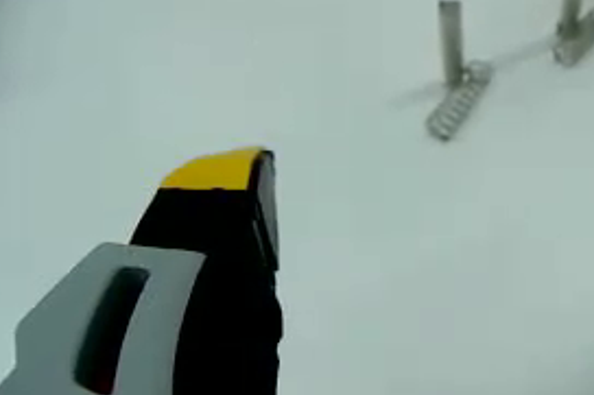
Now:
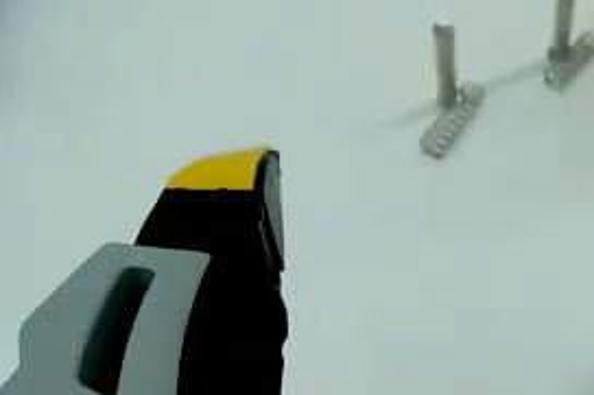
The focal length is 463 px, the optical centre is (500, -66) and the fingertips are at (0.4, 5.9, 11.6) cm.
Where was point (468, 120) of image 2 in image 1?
[476, 100]
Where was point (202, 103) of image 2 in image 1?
[199, 92]
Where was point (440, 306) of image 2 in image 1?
[447, 297]
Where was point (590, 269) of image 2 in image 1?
out of view
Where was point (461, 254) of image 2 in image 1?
[469, 241]
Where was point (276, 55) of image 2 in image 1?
[275, 39]
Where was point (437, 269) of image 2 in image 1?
[444, 257]
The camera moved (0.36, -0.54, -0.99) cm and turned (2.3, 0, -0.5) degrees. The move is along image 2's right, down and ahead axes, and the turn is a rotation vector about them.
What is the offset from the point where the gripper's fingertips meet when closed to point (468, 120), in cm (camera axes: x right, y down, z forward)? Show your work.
Match in image 1: (476, 100)
Lens distortion: small
With the camera's turn undone = (476, 100) rotated by (-2.3, 0, 0.5) degrees = (474, 121)
Disparity in x = 474 - 468 = 6 px, too small to triangulate
Depth by eye ≈ 26.0 cm
Right of the camera ≈ -1.9 cm
Down from the camera ≈ 11.1 cm
From the fingertips = (right, down, depth) - fingertips = (-1.9, 11.1, 26.0) - (0.4, 5.9, 11.6) = (-2.3, 5.2, 14.4) cm
Would the fingertips close on that exact spot? no
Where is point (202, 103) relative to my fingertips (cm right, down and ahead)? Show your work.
Match in image 1: (199, 92)
Lens distortion: too large to triangulate
Depth by eye ≈ 24.8 cm
Right of the camera ≈ -20.0 cm
Down from the camera ≈ 11.4 cm
From the fingertips = (right, down, depth) - fingertips = (-20.0, 11.4, 24.8) - (0.4, 5.9, 11.6) = (-20.4, 5.5, 13.2) cm
Would the fingertips close on that exact spot? no
